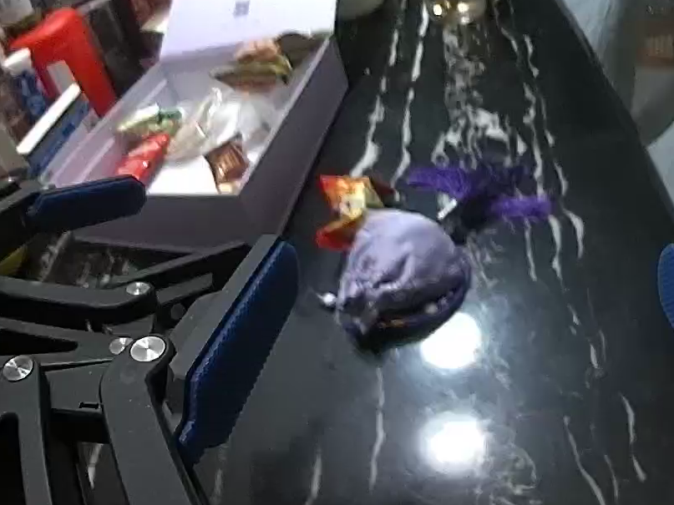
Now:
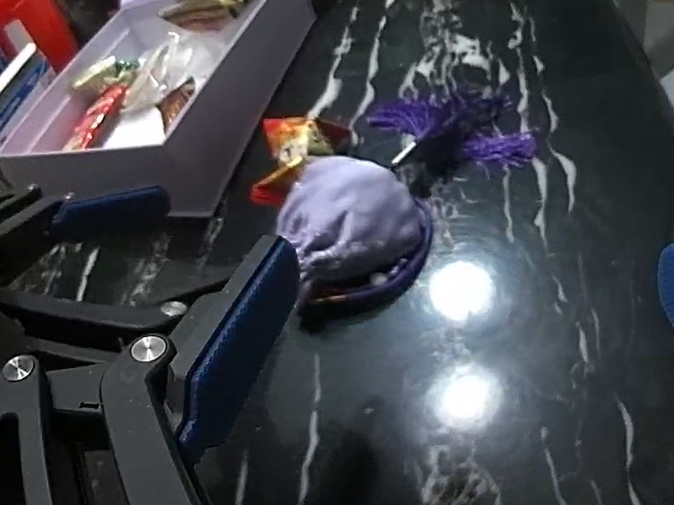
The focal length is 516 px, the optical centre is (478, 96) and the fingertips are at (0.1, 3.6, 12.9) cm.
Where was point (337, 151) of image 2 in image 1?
[387, 206]
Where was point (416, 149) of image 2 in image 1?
[457, 208]
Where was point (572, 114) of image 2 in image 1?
[578, 180]
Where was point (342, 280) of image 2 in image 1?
[403, 308]
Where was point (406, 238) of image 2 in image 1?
[453, 276]
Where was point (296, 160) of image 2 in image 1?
[356, 213]
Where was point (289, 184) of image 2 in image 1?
[353, 232]
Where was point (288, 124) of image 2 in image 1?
[345, 182]
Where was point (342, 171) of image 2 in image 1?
[399, 222]
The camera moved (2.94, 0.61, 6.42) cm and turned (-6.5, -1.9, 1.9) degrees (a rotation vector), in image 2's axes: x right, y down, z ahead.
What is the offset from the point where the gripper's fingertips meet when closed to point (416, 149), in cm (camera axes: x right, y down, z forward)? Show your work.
Same point in image 1: (457, 208)
Lens distortion: small
With the camera's turn undone = (457, 208) rotated by (6.5, 1.9, -1.9) degrees = (477, 148)
Disparity in x = 477 - 416 = 61 px
Pixels from centre = 477 - 478 = -1 px
Depth = (focal length * move right - pixels from centre * move ahead) / disparity = (516 * 2.94 - (-1) * 6.42) / 61 = (1517.04 - (-6.42)) / 61 = 1523.46 / 61 = 25.0 cm
Right of the camera = (x - centre x) * depth / focal length = (416 - 478) * 25.0 / 516 = -3.0 cm
Down from the camera = (y - centre y) * depth / focal length = (149 - 96) * 25.0 / 516 = 2.6 cm
Offset = (right, down, depth) - fingertips = (-3.0, 2.6, 25.0) - (0.1, 3.6, 12.9) = (-3.1, -1.0, 12.1) cm
Would closing now pinch that exact spot? no
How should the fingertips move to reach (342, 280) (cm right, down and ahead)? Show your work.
Same point in image 1: (403, 308)
Lens distortion: large, but it has little effect on this depth
With the camera's turn undone = (403, 308) rotated by (6.5, 1.9, -1.9) degrees = (429, 244)
Disparity in x = 429 - 342 = 87 px
Pixels from centre = 429 - 478 = -49 px
Depth = (focal length * move right - pixels from centre * move ahead) / disparity = (516 * 2.94 - (-49) * 6.42) / 87 = (1517.04 - (-314.58)) / 87 = 1831.62 / 87 = 21.1 cm
Right of the camera ~ -6.0 cm
Down from the camera ~ 8.1 cm
Offset = (right, down, depth) - fingertips = (-6.0, 8.1, 21.1) - (0.1, 3.6, 12.9) = (-6.1, 4.5, 8.2) cm
Would closing now pinch that exact spot? no
